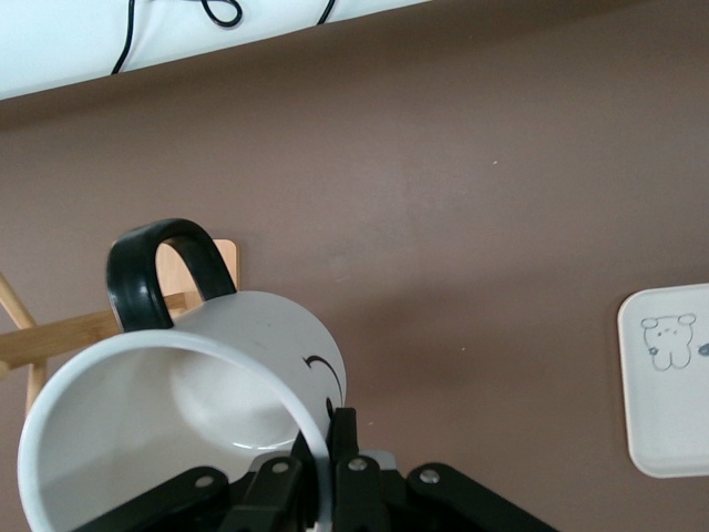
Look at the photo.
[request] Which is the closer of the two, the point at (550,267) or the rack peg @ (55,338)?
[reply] the rack peg @ (55,338)
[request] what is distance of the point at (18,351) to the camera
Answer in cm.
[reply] 28.8 cm
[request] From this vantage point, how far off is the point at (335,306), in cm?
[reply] 52.0 cm
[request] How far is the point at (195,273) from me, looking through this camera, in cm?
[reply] 16.0 cm
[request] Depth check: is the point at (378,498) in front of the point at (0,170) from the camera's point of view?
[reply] yes
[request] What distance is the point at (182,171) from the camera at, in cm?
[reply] 52.5 cm
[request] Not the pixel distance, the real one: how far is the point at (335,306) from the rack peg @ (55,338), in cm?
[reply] 28.2 cm
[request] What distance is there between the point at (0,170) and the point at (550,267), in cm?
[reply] 69.2 cm
